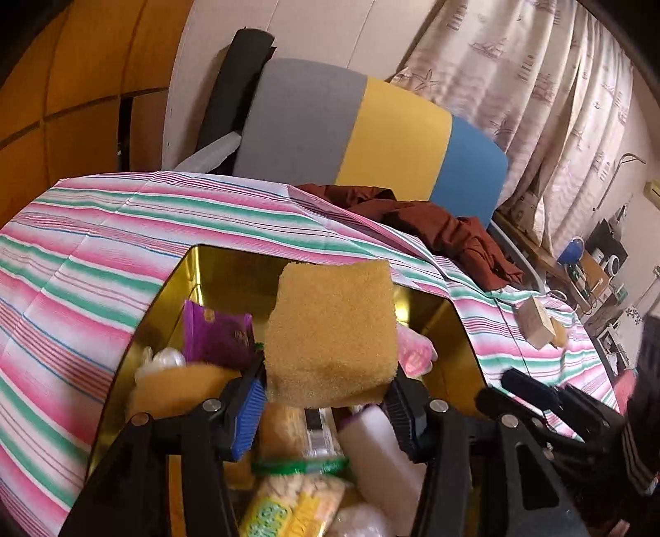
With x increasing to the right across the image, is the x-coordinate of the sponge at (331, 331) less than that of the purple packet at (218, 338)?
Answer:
no
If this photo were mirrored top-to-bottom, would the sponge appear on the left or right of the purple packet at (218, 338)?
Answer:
right
